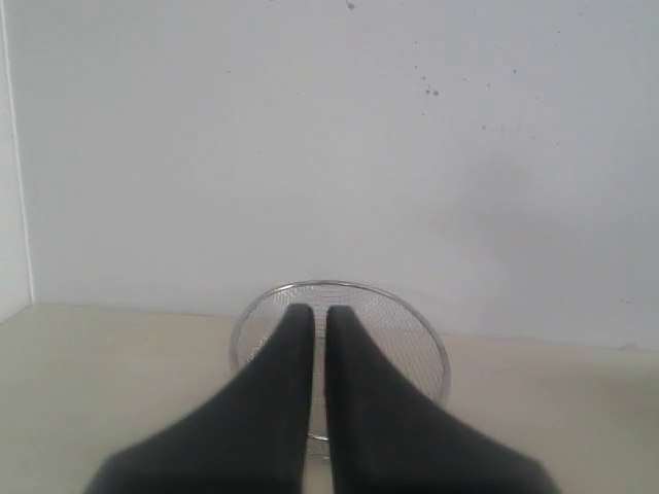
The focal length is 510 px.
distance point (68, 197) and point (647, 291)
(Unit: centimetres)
76.4 cm.
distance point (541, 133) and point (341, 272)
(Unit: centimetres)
30.2 cm.
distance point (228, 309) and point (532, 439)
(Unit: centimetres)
41.5 cm.
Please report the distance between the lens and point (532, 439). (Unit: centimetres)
48.7 cm.
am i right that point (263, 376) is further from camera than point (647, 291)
No.
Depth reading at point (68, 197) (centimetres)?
68.4 cm.
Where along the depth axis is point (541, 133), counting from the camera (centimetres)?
60.3 cm.
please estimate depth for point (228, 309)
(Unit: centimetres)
71.6 cm.
